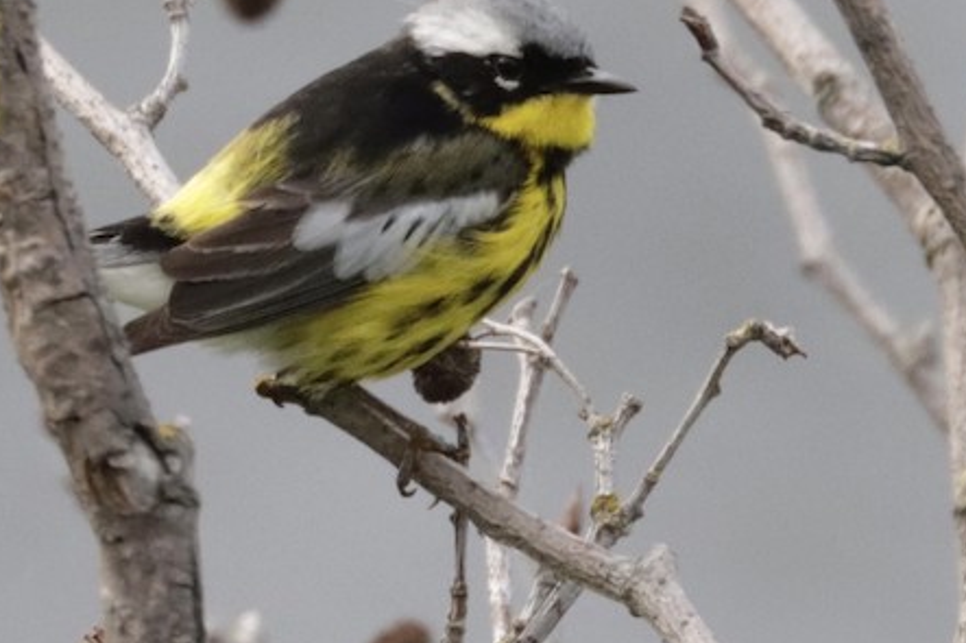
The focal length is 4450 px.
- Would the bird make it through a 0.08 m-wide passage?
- yes
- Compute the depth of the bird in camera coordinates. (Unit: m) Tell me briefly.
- The bird sits 0.640 m from the camera.
